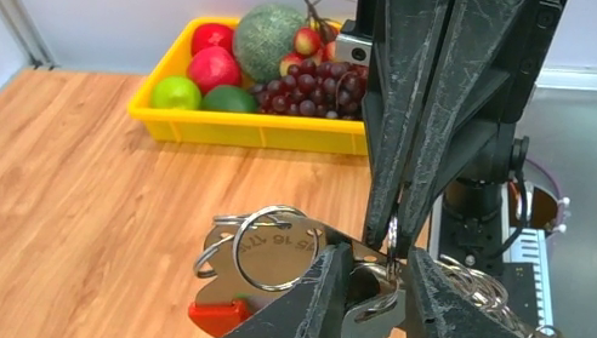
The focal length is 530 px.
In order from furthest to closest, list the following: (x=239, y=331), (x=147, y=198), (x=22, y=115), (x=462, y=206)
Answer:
(x=22, y=115) > (x=147, y=198) > (x=462, y=206) > (x=239, y=331)

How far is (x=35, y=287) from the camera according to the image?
622 millimetres

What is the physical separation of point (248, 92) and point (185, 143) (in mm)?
115

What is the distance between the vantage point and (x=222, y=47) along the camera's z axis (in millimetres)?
799

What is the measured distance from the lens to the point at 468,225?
1.888ft

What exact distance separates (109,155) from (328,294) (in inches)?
28.15

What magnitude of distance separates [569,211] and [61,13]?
867 mm

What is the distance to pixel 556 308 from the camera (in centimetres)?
49.4

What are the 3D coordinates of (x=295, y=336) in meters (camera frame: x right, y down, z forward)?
(0.000, 0.027, 0.085)

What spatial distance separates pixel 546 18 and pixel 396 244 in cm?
9.3

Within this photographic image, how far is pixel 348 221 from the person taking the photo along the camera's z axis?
62.3 centimetres

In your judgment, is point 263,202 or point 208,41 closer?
point 263,202

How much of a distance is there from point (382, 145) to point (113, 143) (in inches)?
27.75

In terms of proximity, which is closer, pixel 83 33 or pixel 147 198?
pixel 147 198

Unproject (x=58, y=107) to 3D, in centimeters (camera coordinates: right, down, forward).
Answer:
(-36.3, -9.4, 87.4)

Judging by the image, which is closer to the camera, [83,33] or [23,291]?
[23,291]

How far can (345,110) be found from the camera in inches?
26.85

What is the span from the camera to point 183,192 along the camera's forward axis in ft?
2.294

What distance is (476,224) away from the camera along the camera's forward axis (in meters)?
0.575

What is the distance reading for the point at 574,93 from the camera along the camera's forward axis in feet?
2.398

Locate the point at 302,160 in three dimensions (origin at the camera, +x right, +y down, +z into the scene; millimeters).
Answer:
(8, -11, 711)

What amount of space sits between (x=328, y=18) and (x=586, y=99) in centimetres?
41.3

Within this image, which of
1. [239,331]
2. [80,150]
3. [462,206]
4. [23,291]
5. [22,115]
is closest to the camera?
[239,331]
